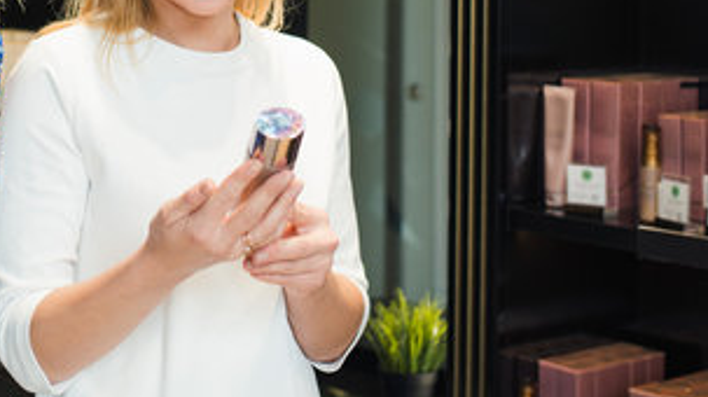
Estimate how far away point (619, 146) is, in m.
2.41
